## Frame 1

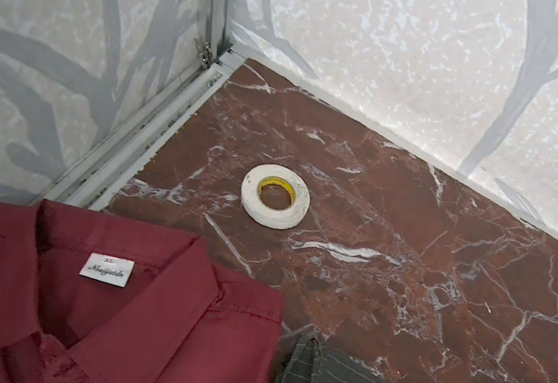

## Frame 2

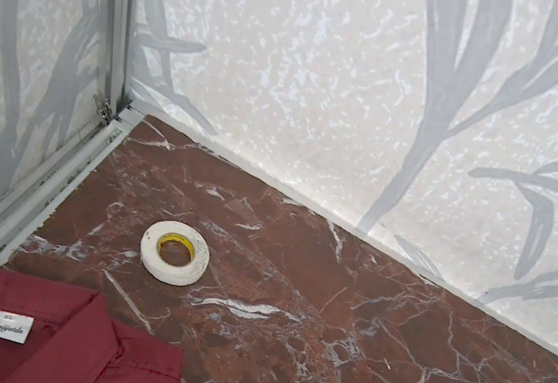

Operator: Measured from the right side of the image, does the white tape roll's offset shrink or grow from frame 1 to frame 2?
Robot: grow
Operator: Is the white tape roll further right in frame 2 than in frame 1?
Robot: no
